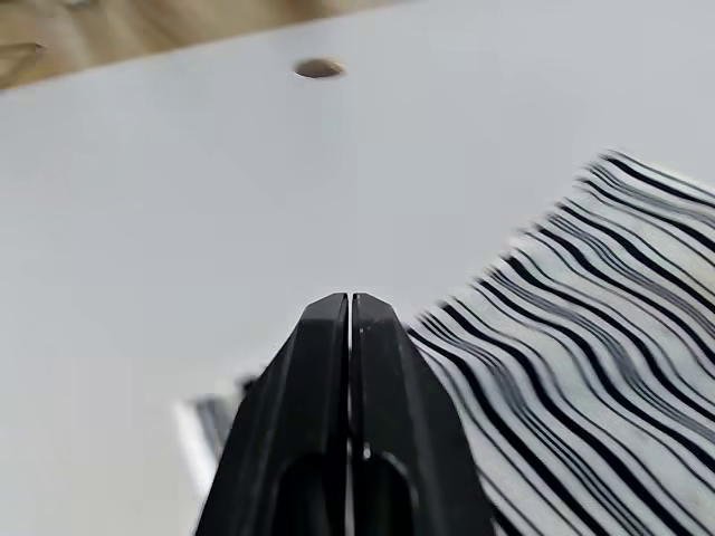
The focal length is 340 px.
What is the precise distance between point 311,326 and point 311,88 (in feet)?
0.940

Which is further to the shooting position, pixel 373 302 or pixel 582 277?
pixel 582 277

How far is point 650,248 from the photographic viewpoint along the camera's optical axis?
0.582 ft

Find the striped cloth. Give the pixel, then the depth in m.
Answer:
(592, 335), 0.148 m

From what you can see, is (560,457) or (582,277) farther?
(582,277)

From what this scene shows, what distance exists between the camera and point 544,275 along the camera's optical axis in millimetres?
167

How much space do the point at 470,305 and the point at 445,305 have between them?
0.039ft

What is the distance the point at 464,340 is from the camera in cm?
14.5

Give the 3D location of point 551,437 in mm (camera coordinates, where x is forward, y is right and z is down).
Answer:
(123, 69, 54)

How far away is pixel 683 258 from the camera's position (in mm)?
174

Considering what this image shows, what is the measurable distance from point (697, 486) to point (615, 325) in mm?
64

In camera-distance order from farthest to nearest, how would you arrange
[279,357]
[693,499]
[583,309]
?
1. [583,309]
2. [693,499]
3. [279,357]

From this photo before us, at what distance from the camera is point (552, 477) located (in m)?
0.116

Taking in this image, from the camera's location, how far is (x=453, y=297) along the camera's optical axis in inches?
6.24

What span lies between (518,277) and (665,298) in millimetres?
68

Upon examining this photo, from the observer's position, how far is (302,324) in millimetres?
74

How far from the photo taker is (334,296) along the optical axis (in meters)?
0.090

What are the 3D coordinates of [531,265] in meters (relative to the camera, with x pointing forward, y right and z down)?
(0.170, 0.086, -0.011)
